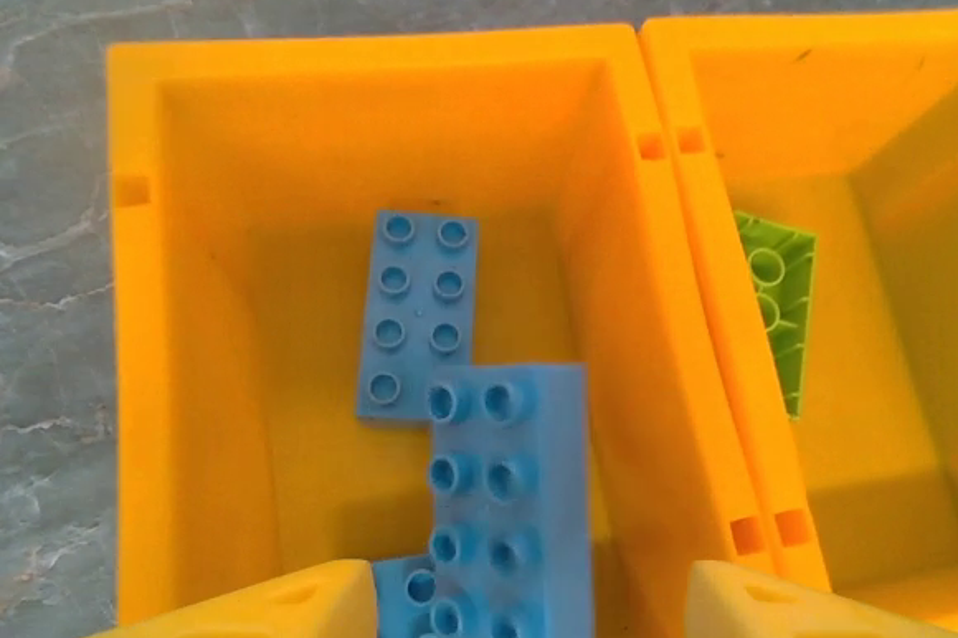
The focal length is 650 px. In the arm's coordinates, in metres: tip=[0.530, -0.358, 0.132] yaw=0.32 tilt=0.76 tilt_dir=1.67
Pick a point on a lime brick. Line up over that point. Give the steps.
Lime brick: pixel (777, 308)
Where the gripper would land: (479, 571)
Error right in the image ≈ 0.095 m
Error up in the image ≈ 0.076 m
Image right, in the arm's axes = (cos(yaw), sin(yaw)) = (cos(0.32), sin(0.32)) = (0.949, 0.315)
Image up, in the arm's axes = (-sin(yaw), cos(yaw)) = (-0.315, 0.949)
Move = error right × image right + error up × image up = 0.095 × (0.949, 0.315) + 0.076 × (-0.315, 0.949) = (0.066, 0.102) m
Goal = tip + move = (0.530, -0.358) + (0.066, 0.102) = (0.596, -0.256) m
Length of the move = √(0.066² + 0.102²) = 0.121 m
Already lined up (within 0.02 m)? 0.121 ≥ 0.02, so no
